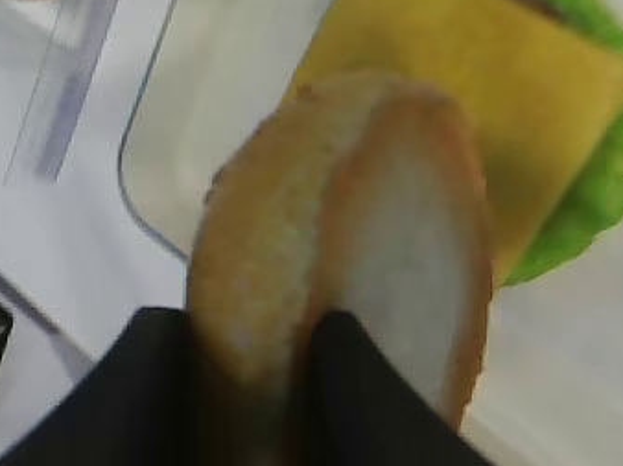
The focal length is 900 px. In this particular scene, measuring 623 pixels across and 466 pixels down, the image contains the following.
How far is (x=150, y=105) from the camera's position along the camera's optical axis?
15.24 inches

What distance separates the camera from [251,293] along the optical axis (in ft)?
0.352

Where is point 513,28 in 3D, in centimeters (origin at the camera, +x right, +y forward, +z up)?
(5.4, 24.5, 5.5)

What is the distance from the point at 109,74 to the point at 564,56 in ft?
0.761

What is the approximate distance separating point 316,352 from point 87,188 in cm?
33.3

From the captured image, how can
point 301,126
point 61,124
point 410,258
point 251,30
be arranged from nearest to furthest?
1. point 301,126
2. point 410,258
3. point 251,30
4. point 61,124

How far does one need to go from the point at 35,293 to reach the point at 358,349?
374 millimetres

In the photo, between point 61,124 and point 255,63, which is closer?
point 255,63

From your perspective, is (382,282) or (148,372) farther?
(382,282)

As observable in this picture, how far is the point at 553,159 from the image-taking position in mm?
242

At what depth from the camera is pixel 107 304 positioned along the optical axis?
423 mm

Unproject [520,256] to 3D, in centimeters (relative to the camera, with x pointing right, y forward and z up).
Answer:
(5.8, 25.6, -0.6)

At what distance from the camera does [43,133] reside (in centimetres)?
43.2

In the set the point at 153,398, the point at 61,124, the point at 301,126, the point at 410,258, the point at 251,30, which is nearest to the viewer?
the point at 153,398

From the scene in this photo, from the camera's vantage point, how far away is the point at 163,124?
0.388m

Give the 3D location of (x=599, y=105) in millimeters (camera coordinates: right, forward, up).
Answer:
(74, 234, 33)

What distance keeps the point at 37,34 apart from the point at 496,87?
261mm

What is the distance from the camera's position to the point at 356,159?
121mm

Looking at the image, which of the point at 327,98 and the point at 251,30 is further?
the point at 251,30

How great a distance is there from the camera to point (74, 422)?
0.086 meters

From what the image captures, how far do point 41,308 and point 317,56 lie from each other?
23.4cm

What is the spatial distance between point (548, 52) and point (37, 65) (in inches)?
10.77

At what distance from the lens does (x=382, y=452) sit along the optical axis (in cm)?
8.4
